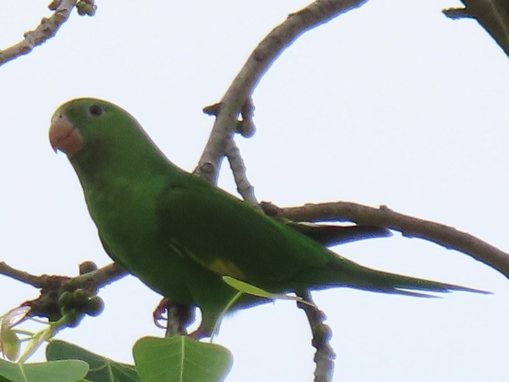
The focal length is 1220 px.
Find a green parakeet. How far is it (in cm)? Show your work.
Position in the image: (194, 223)
Edges: (49, 137), (479, 291)
Apparent size = sqrt((479 - 49)^2 + (291 - 137)^2) = 457 px
Physical size: about 22.0 cm
Distance from the camera = focal length * physical size / apparent size = 1220 * 22.0 / 457 = 58.7 cm
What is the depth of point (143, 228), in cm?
57.4
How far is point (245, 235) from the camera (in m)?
0.587
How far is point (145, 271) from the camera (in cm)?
57.1
